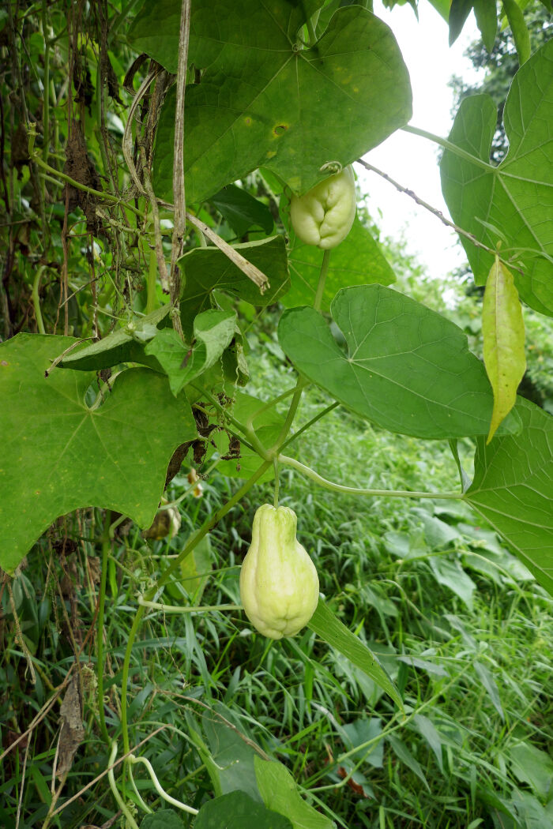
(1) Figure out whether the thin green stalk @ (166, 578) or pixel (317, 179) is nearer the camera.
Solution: Pixel (317, 179).
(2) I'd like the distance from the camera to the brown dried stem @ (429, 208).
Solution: 75.0 cm.
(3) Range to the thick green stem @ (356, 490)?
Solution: 80.6 cm.
